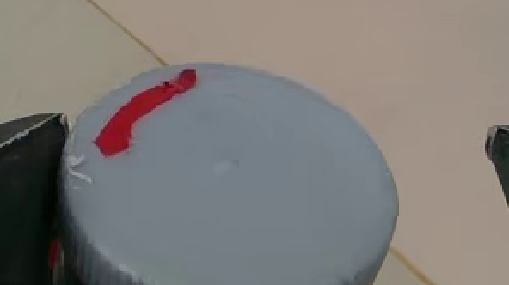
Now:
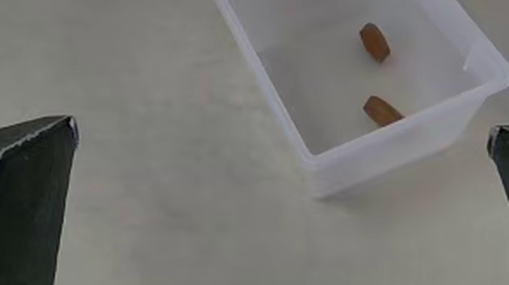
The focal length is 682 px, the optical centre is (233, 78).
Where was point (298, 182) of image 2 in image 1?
out of view
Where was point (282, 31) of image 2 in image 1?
out of view
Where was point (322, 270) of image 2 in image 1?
out of view
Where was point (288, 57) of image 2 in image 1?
out of view
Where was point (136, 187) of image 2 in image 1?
out of view
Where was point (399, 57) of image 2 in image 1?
out of view
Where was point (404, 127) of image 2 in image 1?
out of view
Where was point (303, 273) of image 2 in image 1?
out of view
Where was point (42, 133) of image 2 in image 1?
on the gripper
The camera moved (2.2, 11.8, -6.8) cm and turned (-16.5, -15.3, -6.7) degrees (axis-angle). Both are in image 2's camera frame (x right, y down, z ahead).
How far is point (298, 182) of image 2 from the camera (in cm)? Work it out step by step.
In image 1: out of view, so can't triangulate
Depth ≈ 26.4 cm
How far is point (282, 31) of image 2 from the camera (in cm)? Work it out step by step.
In image 1: out of view, so can't triangulate
Depth ≈ 30.1 cm
